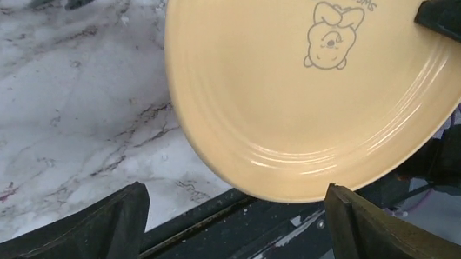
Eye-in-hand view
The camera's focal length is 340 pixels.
the plain yellow plate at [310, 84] sideways correction:
right 0.04 m
estimated depth of the plain yellow plate:
0.20 m
